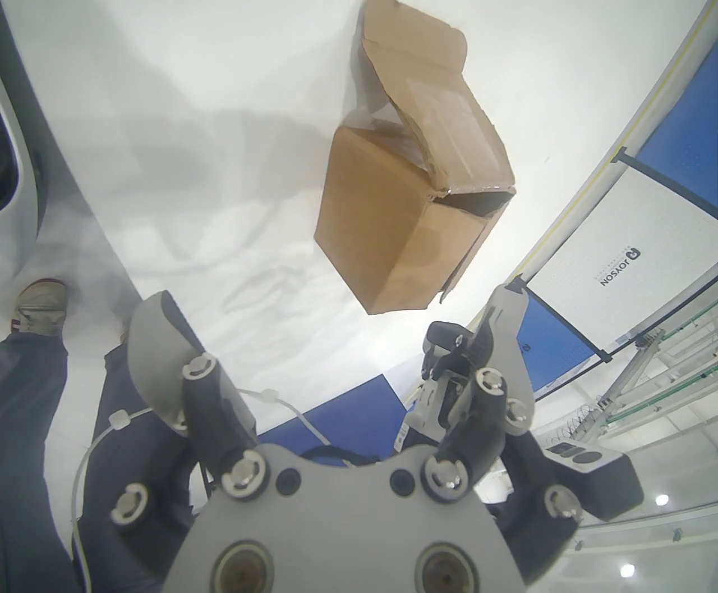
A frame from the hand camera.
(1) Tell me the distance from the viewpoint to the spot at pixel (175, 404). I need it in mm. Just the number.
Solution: 81
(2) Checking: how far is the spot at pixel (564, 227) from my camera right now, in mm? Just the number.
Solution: 2642
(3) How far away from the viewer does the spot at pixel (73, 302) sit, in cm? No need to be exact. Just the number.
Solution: 78
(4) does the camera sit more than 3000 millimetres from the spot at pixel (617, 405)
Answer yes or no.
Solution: Yes.
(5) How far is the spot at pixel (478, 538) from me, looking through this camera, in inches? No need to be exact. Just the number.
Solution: 2
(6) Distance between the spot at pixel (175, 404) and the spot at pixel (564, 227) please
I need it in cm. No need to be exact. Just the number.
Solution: 348
